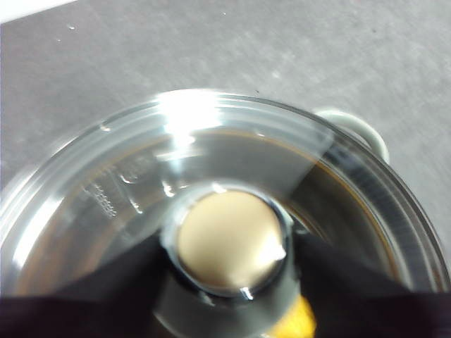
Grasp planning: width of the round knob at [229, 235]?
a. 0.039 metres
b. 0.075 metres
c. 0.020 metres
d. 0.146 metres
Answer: a.
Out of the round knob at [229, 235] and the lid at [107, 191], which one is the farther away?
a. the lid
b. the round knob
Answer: a.
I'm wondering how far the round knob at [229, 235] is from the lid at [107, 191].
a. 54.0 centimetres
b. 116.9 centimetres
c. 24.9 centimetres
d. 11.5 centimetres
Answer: d.
